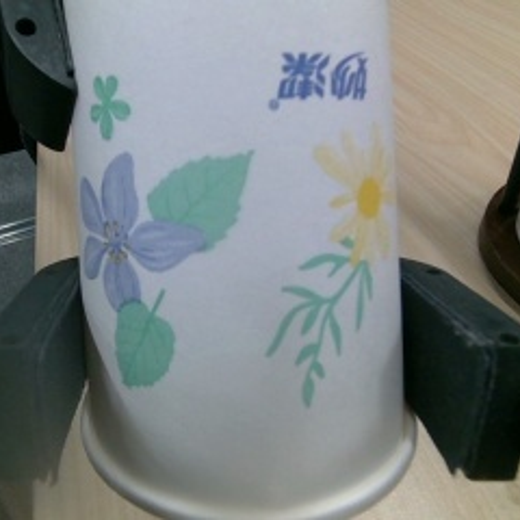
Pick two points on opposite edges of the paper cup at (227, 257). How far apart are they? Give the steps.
Actual span ≈ 4.4 cm
Opposite edges: (82, 264), (396, 251)
Span in the image = sqrt((396 - 82)^2 + (264 - 251)^2) = 314 px
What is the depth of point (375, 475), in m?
0.07
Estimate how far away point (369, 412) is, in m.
0.06
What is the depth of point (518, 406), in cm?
6.2
